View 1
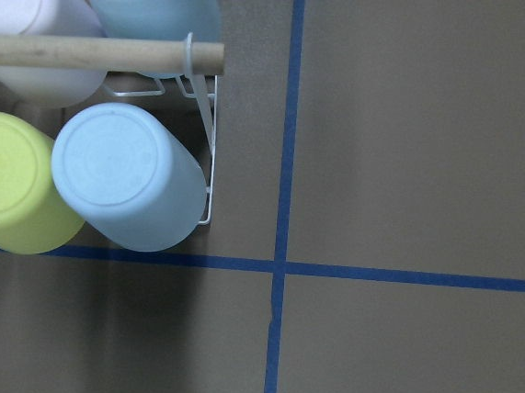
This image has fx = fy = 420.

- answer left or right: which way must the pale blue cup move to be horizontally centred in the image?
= right
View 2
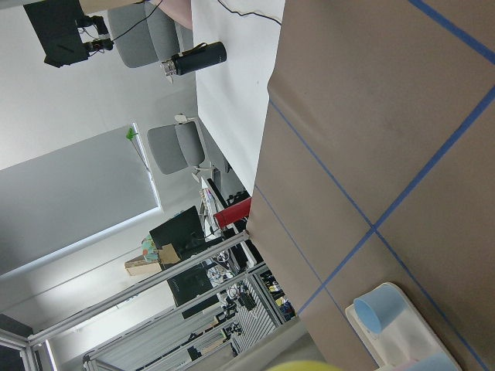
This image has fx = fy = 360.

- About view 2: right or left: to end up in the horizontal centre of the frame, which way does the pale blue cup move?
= left
